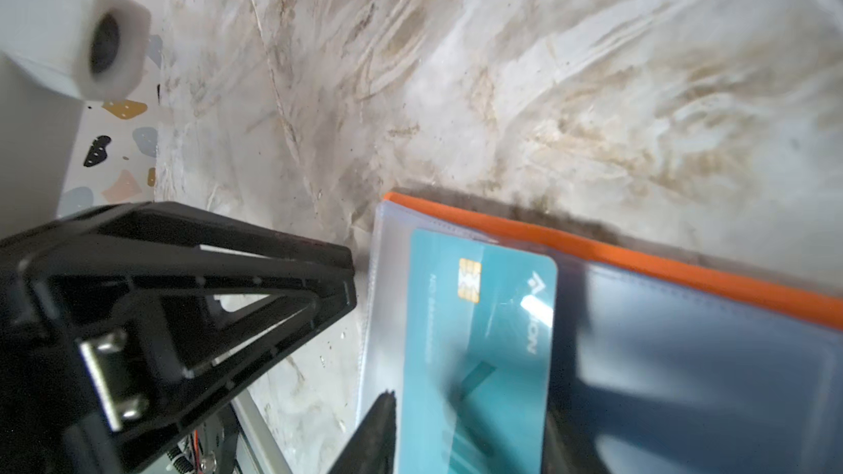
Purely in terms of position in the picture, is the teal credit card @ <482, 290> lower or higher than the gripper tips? higher
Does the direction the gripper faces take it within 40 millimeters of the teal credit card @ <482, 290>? yes
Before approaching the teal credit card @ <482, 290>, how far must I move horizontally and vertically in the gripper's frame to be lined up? right 5 millimeters, up 28 millimeters
